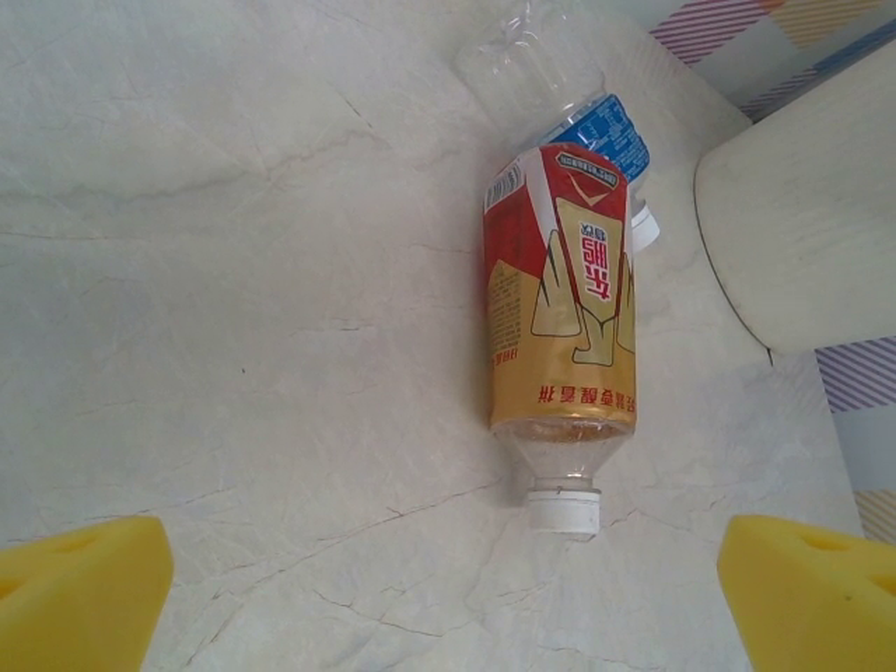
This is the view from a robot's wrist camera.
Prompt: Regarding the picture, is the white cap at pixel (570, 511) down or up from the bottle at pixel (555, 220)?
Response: down

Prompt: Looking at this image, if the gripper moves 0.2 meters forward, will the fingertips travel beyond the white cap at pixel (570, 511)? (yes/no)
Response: yes

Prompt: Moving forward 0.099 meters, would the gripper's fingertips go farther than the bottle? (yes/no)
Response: no

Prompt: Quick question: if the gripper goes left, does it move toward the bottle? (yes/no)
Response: no

